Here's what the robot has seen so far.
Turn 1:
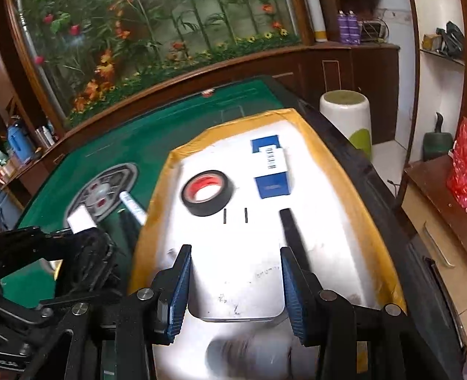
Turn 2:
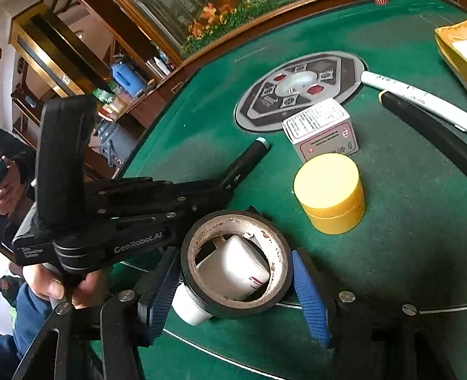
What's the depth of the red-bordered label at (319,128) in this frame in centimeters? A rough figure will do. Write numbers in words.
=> Fifteen centimetres
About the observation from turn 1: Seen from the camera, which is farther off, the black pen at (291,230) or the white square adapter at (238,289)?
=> The black pen
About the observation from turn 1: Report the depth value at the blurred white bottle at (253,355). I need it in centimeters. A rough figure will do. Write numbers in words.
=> Thirteen centimetres
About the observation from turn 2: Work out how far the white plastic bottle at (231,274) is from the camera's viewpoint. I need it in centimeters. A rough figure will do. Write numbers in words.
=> Eleven centimetres
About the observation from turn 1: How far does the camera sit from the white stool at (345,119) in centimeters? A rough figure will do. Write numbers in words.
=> Ninety-nine centimetres
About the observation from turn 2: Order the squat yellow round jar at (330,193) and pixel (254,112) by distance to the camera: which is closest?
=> The squat yellow round jar at (330,193)
